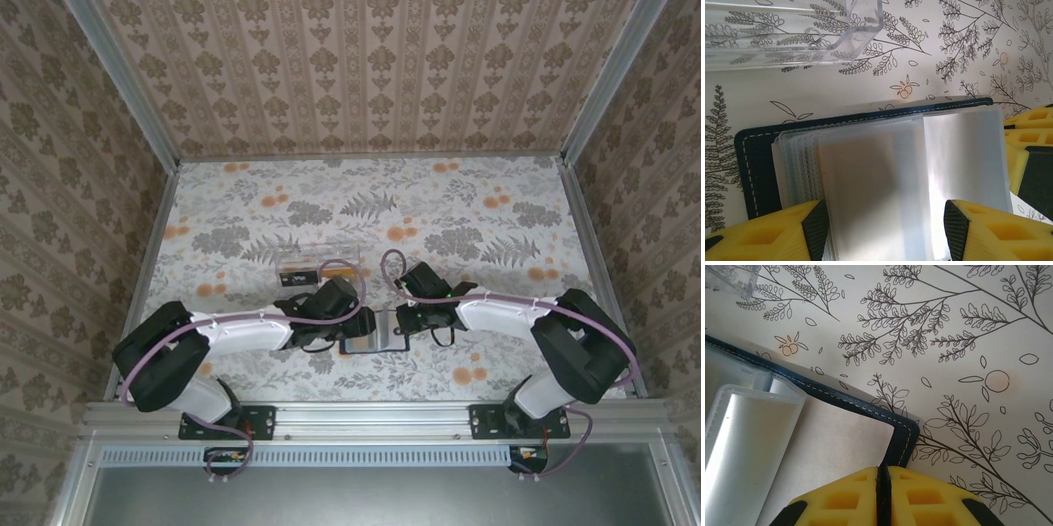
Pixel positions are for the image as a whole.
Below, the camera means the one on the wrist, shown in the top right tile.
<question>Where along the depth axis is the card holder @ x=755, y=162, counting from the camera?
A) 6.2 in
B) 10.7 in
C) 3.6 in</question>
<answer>C</answer>
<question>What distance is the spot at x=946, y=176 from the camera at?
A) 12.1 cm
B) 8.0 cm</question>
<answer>A</answer>
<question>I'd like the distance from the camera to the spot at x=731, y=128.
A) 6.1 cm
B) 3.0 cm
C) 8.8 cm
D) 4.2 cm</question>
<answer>C</answer>
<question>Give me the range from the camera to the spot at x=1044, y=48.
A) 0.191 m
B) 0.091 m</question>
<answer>A</answer>
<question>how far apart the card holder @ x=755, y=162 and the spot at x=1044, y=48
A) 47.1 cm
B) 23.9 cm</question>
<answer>B</answer>
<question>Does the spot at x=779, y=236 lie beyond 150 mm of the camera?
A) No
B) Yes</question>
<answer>A</answer>
